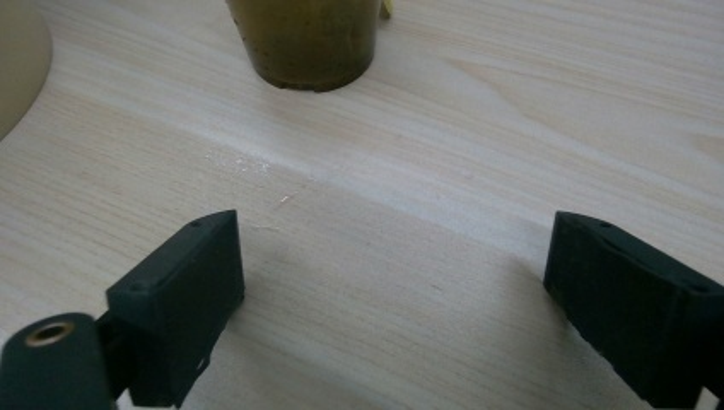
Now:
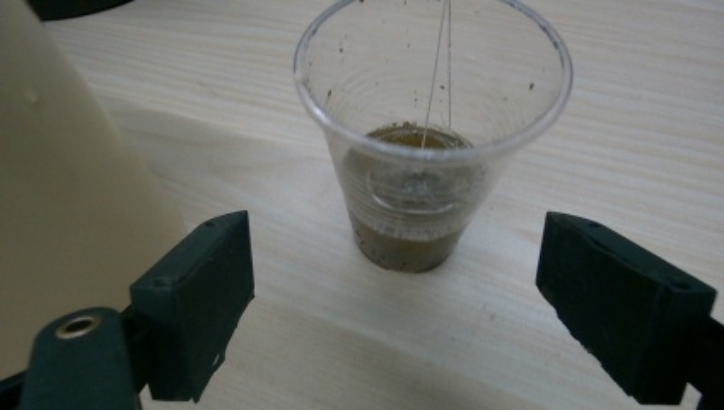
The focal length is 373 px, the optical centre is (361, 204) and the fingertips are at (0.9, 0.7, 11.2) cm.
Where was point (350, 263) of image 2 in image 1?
[239, 82]
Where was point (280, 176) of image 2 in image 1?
[176, 1]
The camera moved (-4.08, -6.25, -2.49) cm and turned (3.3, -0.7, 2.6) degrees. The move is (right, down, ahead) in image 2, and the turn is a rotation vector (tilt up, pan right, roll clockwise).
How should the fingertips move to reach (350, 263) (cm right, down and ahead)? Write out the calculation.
Match in image 1: (239, 82)
Lens distortion: small
With the camera's turn undone = (239, 82) rotated by (-3.3, 0.7, -2.6) degrees = (241, 111)
Disparity in y = 111 - 263 = -152 px
Pixels from centre = 111 - 204 = -93 px
Depth = (focal length * move down - pixels from centre * move ahead) / disparity = (373 * (-6.25) - (-93) * (-2.49)) / (-152) = (-2331.25 - 231.57) / (-152) = -2562.82 / (-152) = 16.9 cm
Right of the camera = (x - centre x) * depth / focal length = (350 - 361) * 16.9 / 373 = -0.5 cm
Down from the camera = (y - centre y) * depth / focal length = (263 - 204) * 16.9 / 373 = 2.7 cm
From the fingertips = (right, down, depth) - fingertips = (-0.5, 2.7, 16.9) - (0.9, 0.7, 11.2) = (-1.4, 2.0, 5.7) cm
Would the fingertips close on that exact spot? no
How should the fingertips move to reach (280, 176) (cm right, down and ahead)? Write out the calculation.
Match in image 1: (176, 1)
Lens distortion: small
With the camera's turn undone = (176, 1) rotated by (-3.3, 0.7, -2.6) degrees = (179, 37)
Disparity in y = 37 - 176 = -139 px
Pixels from centre = 37 - 204 = -167 px
Depth = (focal length * move down - pixels from centre * move ahead) / disparity = (373 * (-6.25) - (-167) * (-2.49)) / (-139) = (-2331.25 - 415.83) / (-139) = -2747.08 / (-139) = 19.8 cm
Right of the camera = (x - centre x) * depth / focal length = (280 - 361) * 19.8 / 373 = -4.3 cm
Down from the camera = (y - centre y) * depth / focal length = (176 - 204) * 19.8 / 373 = -1.5 cm
From the fingertips = (right, down, depth) - fingertips = (-4.3, -1.5, 19.8) - (0.9, 0.7, 11.2) = (-5.2, -2.2, 8.6) cm
Would the fingertips close on that exact spot? no
